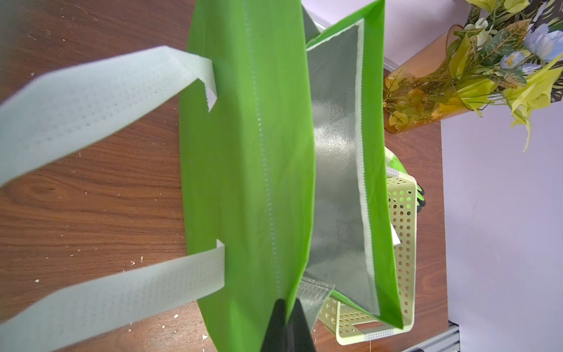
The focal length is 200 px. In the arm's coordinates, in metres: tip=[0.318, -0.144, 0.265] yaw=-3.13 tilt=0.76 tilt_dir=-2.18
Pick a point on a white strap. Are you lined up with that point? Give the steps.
White strap: at (79, 103)
Spot straight below the gripper: (279, 299)
Error right in the picture ≈ -0.083 m
Error up in the picture ≈ 0.080 m
Picture right, in the arm's axes = (cos(yaw), sin(yaw)) = (cos(-3.13), sin(-3.13)) = (-1.000, -0.012)
Picture up, in the arm's axes = (-sin(yaw), cos(yaw)) = (0.012, -1.000)
Move = error right · picture right + error up · picture up = -0.083 · (-1.000, -0.012) + 0.080 · (0.012, -1.000) = (0.084, -0.079) m
Goal = tip + move = (0.318, -0.144) + (0.084, -0.079) = (0.402, -0.223) m
Distance to move = √(0.084² + (-0.079)²) = 0.115 m
Lined up (within 0.02 m)? 0.115 ≥ 0.02, so no
